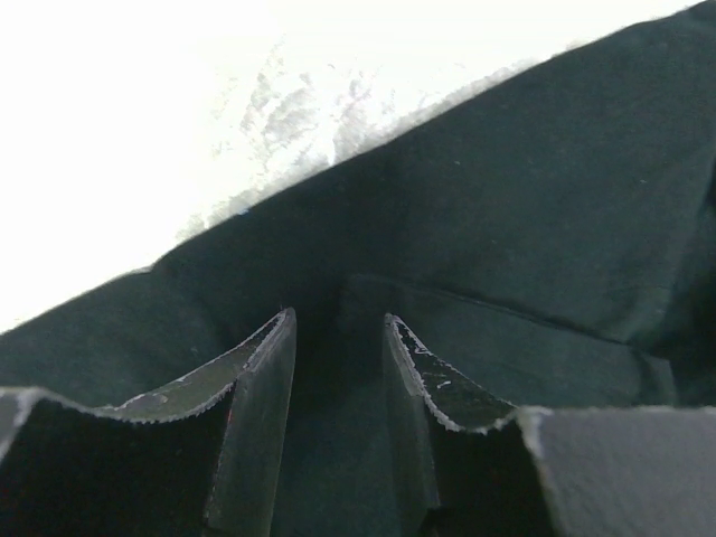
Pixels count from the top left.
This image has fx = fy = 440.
Left/right offset of the black cloth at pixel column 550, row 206 with respect to the end effector?
8.3 cm to the right
How far is it, along the gripper's heading, from the fingertips to the black cloth?
Around 5.1 cm
